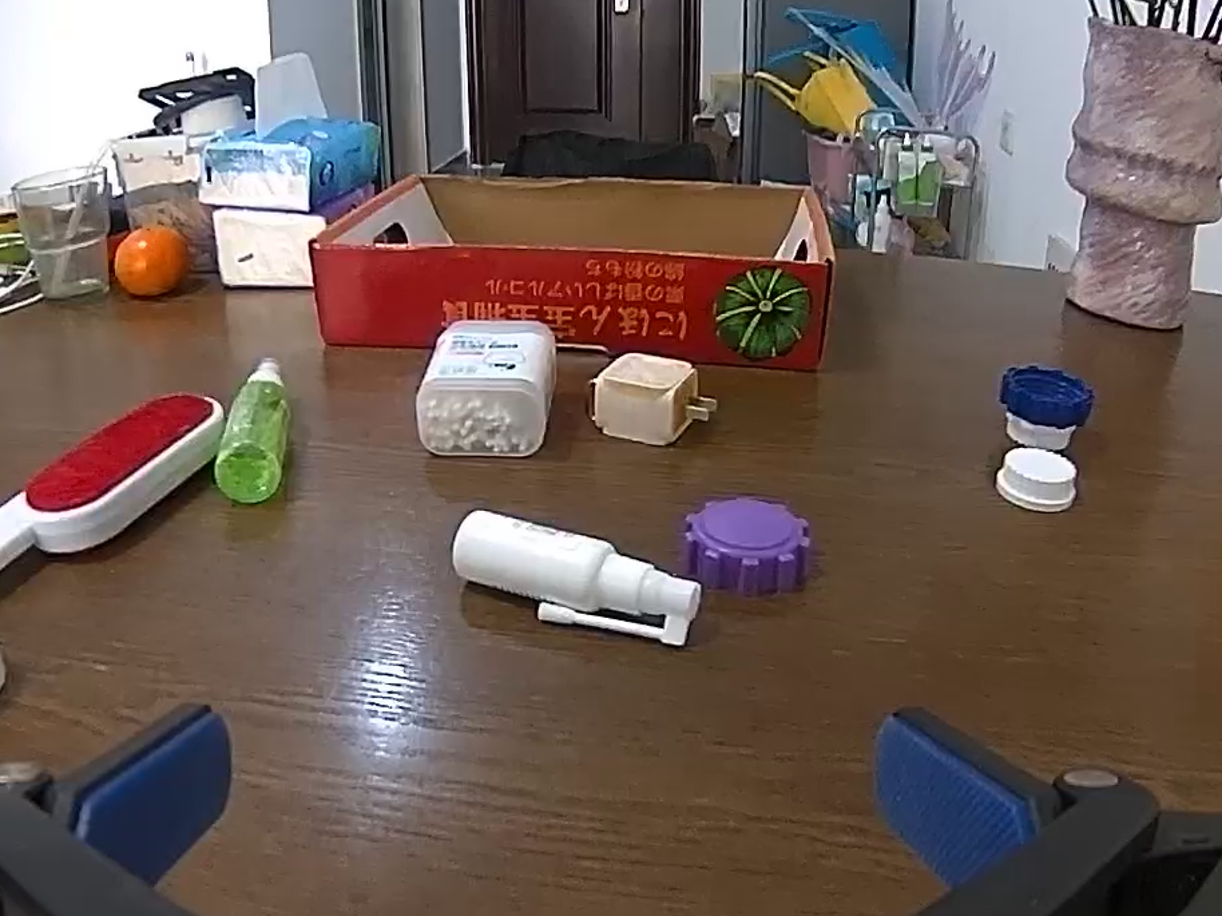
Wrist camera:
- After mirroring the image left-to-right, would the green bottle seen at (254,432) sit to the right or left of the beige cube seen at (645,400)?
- Right.
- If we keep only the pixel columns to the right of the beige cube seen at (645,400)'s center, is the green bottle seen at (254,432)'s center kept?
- No.
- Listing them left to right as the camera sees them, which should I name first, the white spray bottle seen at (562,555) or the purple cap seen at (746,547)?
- The white spray bottle.
